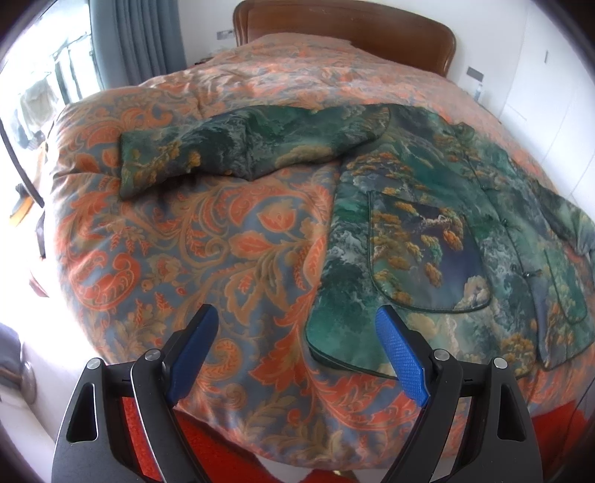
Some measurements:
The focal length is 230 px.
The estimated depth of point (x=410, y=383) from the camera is 7 centimetres.
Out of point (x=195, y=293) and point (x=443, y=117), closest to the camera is point (x=195, y=293).
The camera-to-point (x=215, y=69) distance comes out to 72 centimetres.
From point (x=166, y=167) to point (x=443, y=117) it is 69 centimetres.
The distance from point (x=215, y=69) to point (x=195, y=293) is 98 centimetres.
